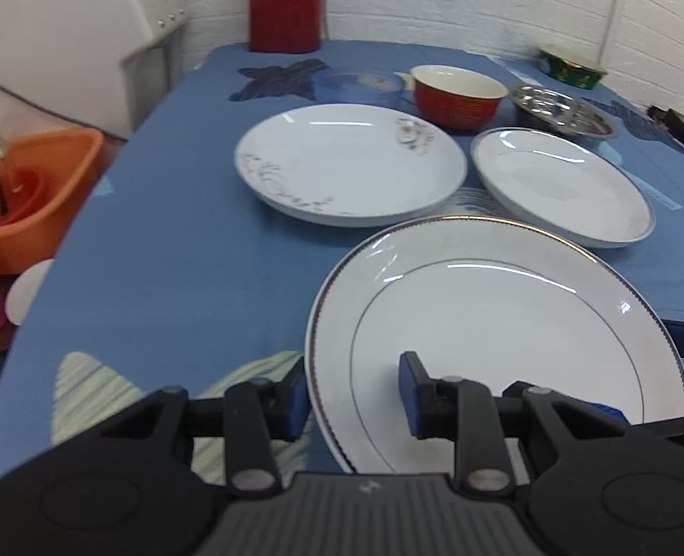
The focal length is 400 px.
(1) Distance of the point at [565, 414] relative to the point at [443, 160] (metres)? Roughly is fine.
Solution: My estimate is 0.27 m.
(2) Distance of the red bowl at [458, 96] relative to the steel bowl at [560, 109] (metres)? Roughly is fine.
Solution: My estimate is 0.18 m.
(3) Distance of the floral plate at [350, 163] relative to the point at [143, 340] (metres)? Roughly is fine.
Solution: My estimate is 0.22 m.
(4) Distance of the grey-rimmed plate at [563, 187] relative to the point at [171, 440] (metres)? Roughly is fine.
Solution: My estimate is 0.38 m.
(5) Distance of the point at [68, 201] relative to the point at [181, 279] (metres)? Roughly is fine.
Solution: My estimate is 0.35 m.
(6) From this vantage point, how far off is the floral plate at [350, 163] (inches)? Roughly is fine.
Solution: It's 13 in away.
